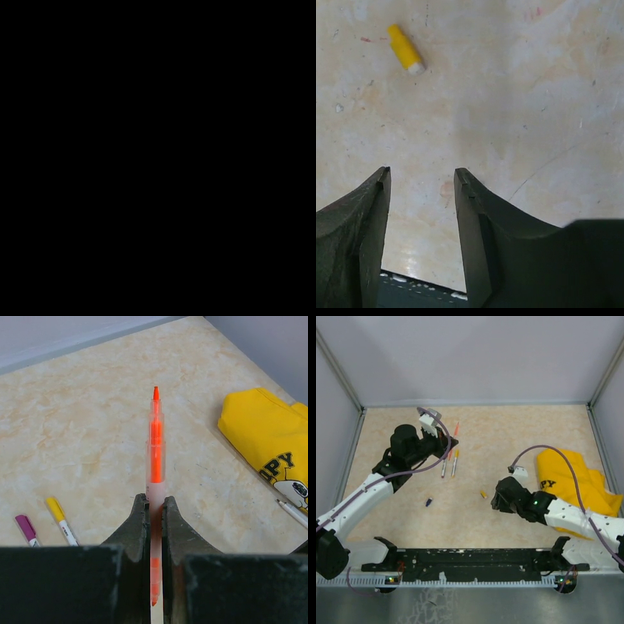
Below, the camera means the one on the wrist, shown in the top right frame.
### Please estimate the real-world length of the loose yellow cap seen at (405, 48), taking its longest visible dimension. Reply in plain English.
It's about 43 mm long.

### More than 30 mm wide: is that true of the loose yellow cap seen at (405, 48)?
No.

